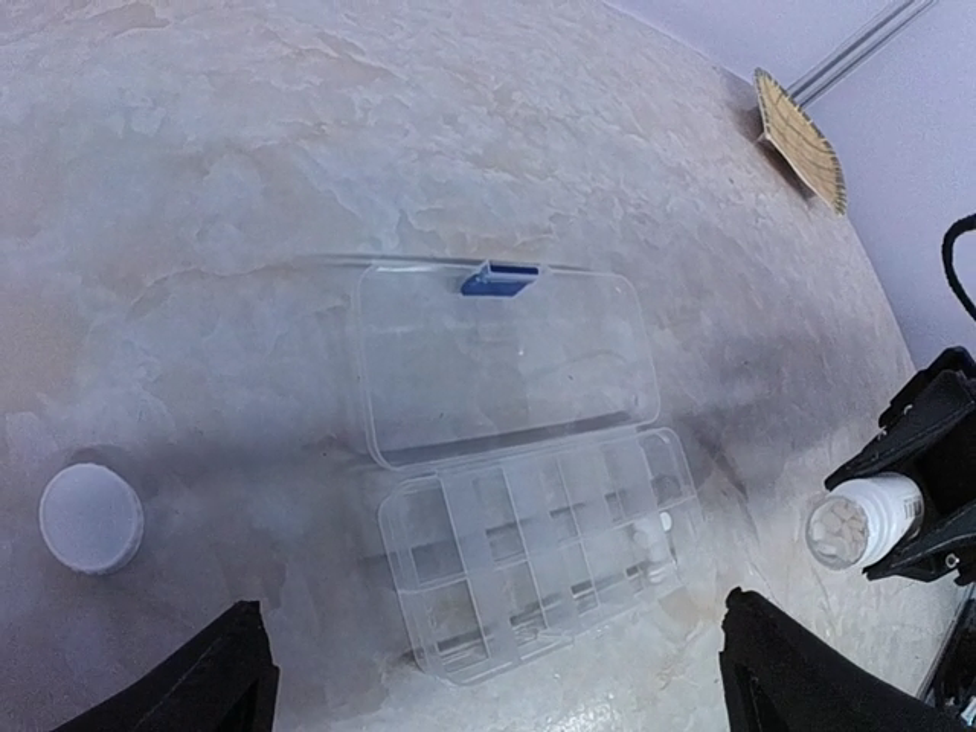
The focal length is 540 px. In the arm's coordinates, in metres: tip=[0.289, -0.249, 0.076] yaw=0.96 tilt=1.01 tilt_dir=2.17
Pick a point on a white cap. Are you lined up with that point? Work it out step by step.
White cap: at (89, 511)
Where the gripper would land, going straight down: (381, 626)
Error right in the picture ≈ -0.089 m
Error up in the picture ≈ 0.021 m
Picture right, in the arm's axes = (cos(yaw), sin(yaw)) = (cos(0.96), sin(0.96)) = (0.574, 0.819)
Picture up, in the arm's axes = (-sin(yaw), cos(yaw)) = (-0.819, 0.574)
Move = error right · picture right + error up · picture up = -0.089 · (0.574, 0.819) + 0.021 · (-0.819, 0.574) = (-0.068, -0.061) m
Goal = tip + move = (0.289, -0.249) + (-0.068, -0.061) = (0.221, -0.310) m
Length of the move = √((-0.068)² + (-0.061)²) = 0.091 m
Lined up (within 0.02 m)? 0.091 ≥ 0.02, so no
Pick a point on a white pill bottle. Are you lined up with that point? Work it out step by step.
White pill bottle: at (859, 522)
Where the gripper would land, going straight down: (381, 626)
Error right in the picture ≈ 0.123 m
Error up in the picture ≈ 0.019 m
Picture right, in the arm's axes = (cos(yaw), sin(yaw)) = (cos(0.96), sin(0.96)) = (0.574, 0.819)
Picture up, in the arm's axes = (-sin(yaw), cos(yaw)) = (-0.819, 0.574)
Move = error right · picture right + error up · picture up = 0.123 · (0.574, 0.819) + 0.019 · (-0.819, 0.574) = (0.055, 0.112) m
Goal = tip + move = (0.289, -0.249) + (0.055, 0.112) = (0.344, -0.137) m
Length of the move = √(0.055² + 0.112²) = 0.125 m
Lined up (within 0.02 m)? 0.125 ≥ 0.02, so no
